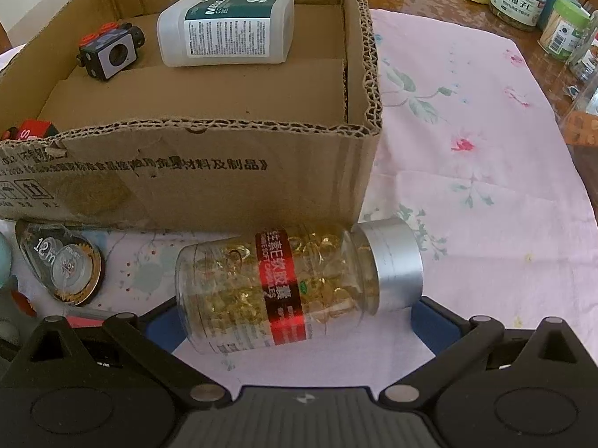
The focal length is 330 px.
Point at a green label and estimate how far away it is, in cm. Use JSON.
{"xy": [219, 5], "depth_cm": 16.7}
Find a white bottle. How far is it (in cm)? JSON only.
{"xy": [219, 28], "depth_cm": 16.8}
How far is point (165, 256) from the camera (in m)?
0.157
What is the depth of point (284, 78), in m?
0.193
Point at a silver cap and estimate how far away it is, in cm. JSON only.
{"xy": [391, 239], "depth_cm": 11.7}
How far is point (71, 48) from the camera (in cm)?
20.7
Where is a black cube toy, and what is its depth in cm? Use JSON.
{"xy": [108, 50], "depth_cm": 18.2}
